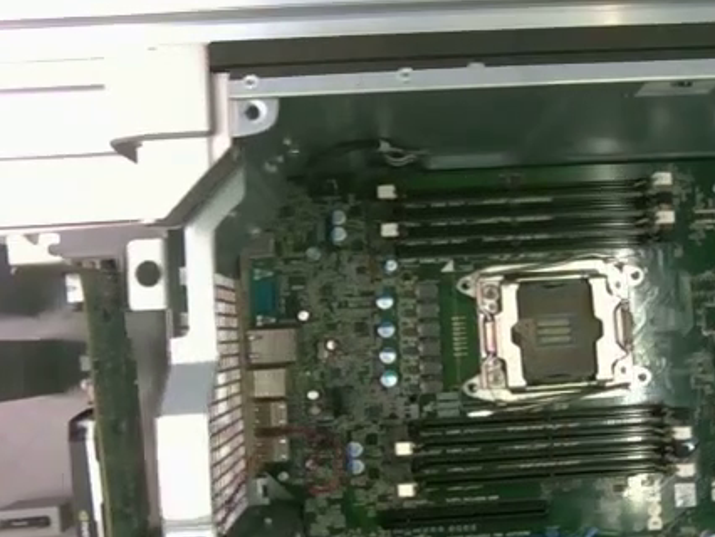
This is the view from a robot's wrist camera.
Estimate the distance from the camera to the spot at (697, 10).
Its depth is about 37.8 cm.

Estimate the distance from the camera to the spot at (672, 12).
Its depth is about 37.9 cm.

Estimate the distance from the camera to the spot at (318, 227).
Its depth is about 36.7 cm.

